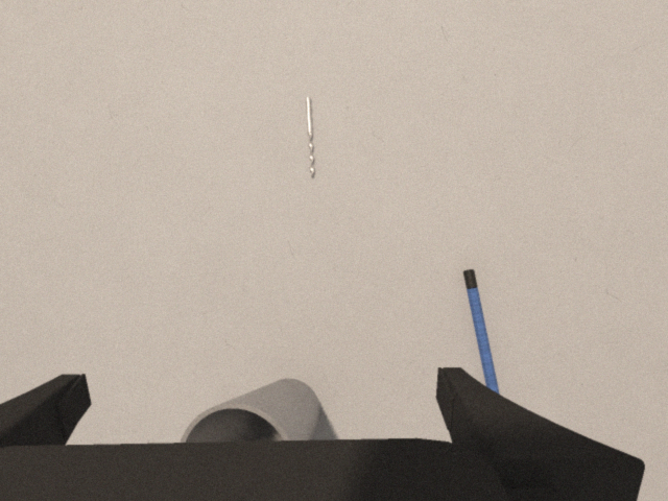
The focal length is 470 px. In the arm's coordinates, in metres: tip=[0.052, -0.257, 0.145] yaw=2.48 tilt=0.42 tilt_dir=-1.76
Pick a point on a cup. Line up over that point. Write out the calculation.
Cup: at (268, 402)
Where the gripper would land: (362, 314)
Offset right in the picture ≈ -0.046 m
Offset up in the picture ≈ -0.045 m
Picture right, in the arm's axes = (cos(yaw), sin(yaw)) = (cos(2.48), sin(2.48)) = (-0.789, 0.614)
Picture up, in the arm's axes = (-sin(yaw), cos(yaw)) = (-0.614, -0.789)
Move = offset right × picture right + offset up × picture up = -0.046 × (-0.789, 0.614) + (-0.045) × (-0.614, -0.789) = (0.064, 0.007) m
Target = tip + move = (0.052, -0.257) + (0.064, 0.007) = (0.116, -0.250) m
Length of the move = √(0.064² + 0.007²) = 0.064 m
Lined up before the move (within 0.02 m)? 0.064 ≥ 0.02, so no
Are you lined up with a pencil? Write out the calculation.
Pencil: at (480, 330)
Where the gripper would land: (362, 314)
Offset right in the picture ≈ 0.087 m
Offset up in the picture ≈ -0.011 m
Picture right, in the arm's axes = (cos(yaw), sin(yaw)) = (cos(2.48), sin(2.48)) = (-0.789, 0.614)
Picture up, in the arm's axes = (-sin(yaw), cos(yaw)) = (-0.614, -0.789)
Move = offset right × picture right + offset up × picture up = 0.087 × (-0.789, 0.614) + (-0.011) × (-0.614, -0.789) = (-0.062, 0.062) m
Target = tip + move = (0.052, -0.257) + (-0.062, 0.062) = (-0.010, -0.195) m
Length of the move = √((-0.062)² + 0.062²) = 0.088 m
Lined up (within 0.02 m)? 0.088 ≥ 0.02, so no
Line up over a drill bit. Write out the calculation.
Drill bit: at (310, 133)
Where the gripper would land: (362, 314)
Offset right in the picture ≈ -0.040 m
Offset up in the picture ≈ 0.144 m
Picture right, in the arm's axes = (cos(yaw), sin(yaw)) = (cos(2.48), sin(2.48)) = (-0.789, 0.614)
Picture up, in the arm's axes = (-sin(yaw), cos(yaw)) = (-0.614, -0.789)
Move = offset right × picture right + offset up × picture up = -0.040 × (-0.789, 0.614) + 0.144 × (-0.614, -0.789) = (-0.057, -0.138) m
Target = tip + move = (0.052, -0.257) + (-0.057, -0.138) = (-0.005, -0.395) m
Length of the move = √((-0.057)² + (-0.138)²) = 0.149 m
Lined up before the move (within 0.02 m)? 0.149 ≥ 0.02, so no
